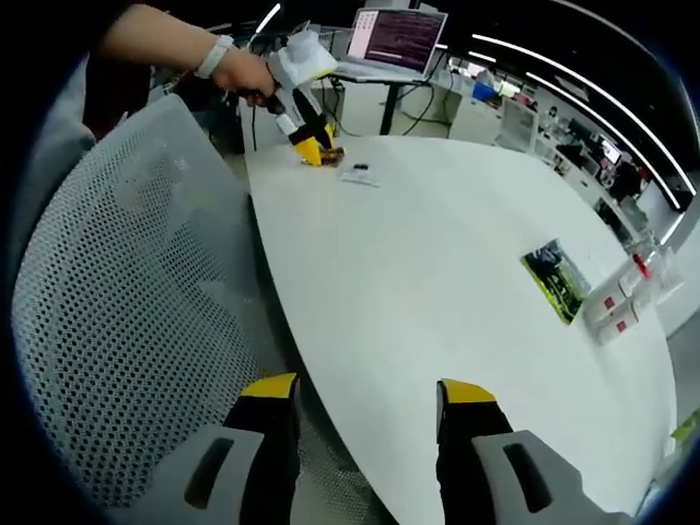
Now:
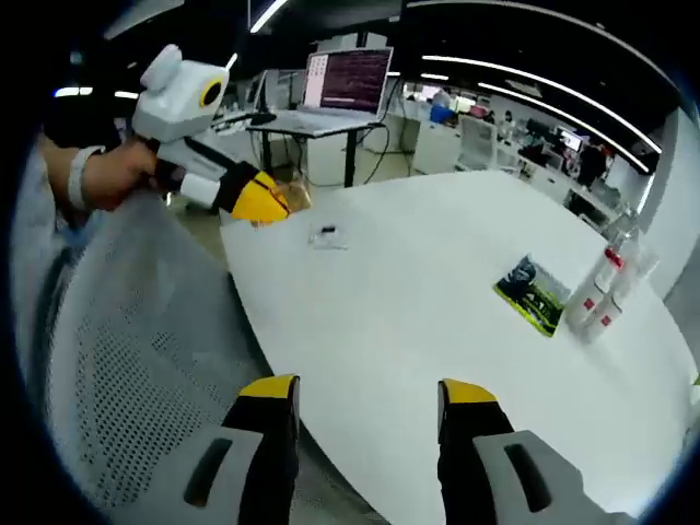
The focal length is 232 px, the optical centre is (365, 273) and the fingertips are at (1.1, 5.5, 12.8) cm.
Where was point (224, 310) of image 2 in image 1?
[240, 235]
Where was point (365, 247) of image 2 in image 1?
[398, 190]
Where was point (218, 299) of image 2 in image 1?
[234, 222]
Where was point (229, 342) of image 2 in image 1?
[240, 272]
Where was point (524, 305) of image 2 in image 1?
[548, 285]
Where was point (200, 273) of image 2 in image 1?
[220, 192]
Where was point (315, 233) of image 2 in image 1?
[346, 169]
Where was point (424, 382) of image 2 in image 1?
[436, 355]
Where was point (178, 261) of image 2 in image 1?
[198, 175]
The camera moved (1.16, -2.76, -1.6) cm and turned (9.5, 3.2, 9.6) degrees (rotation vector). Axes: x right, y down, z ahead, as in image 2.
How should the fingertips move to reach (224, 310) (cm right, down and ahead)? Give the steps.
Match in image 1: (240, 235)
Lens distortion: too large to triangulate
Estimated depth ≈ 22.5 cm
Right of the camera ≈ -15.8 cm
Down from the camera ≈ 4.1 cm
From the fingertips = (right, down, depth) - fingertips = (-15.8, 4.1, 22.5) - (1.1, 5.5, 12.8) = (-16.9, -1.4, 9.7) cm
Between the fingers? no
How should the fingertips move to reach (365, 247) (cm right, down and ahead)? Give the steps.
Match in image 1: (398, 190)
Lens distortion: too large to triangulate
Estimated depth ≈ 33.6 cm
Right of the camera = (x - centre x) · depth / focal length = (365 - 365) · 33.6 / 232 = 0.0 cm
Down from the camera = (y - centre y) · depth / focal length = (247 - 273) · 33.6 / 232 = -3.8 cm
From the fingertips = (right, down, depth) - fingertips = (0.0, -3.8, 33.6) - (1.1, 5.5, 12.8) = (-1.1, -9.3, 20.8) cm
Between the fingers? no
